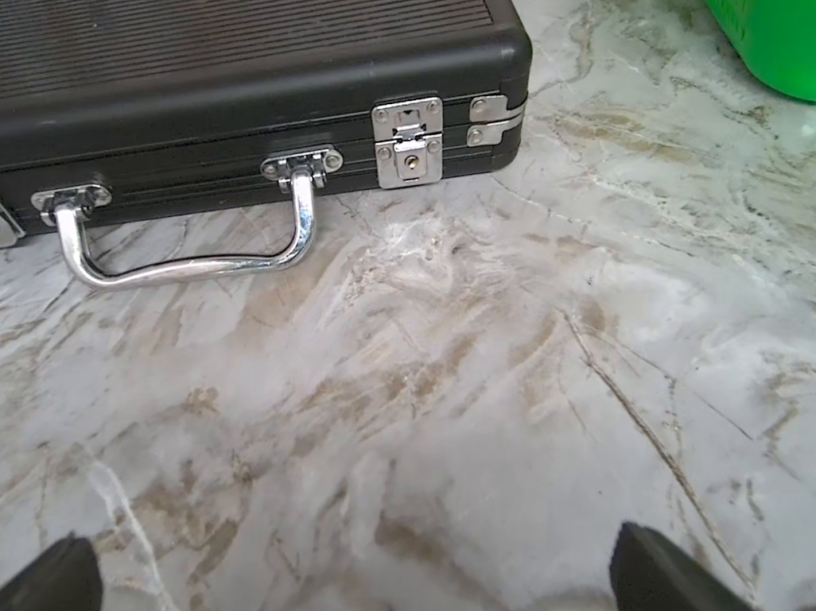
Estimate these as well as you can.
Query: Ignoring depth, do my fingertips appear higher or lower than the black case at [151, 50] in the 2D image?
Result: lower
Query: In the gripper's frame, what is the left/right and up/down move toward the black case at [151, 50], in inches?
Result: left: 3.5 inches, up: 2.2 inches
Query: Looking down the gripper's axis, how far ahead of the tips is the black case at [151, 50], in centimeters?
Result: around 18.3 centimeters
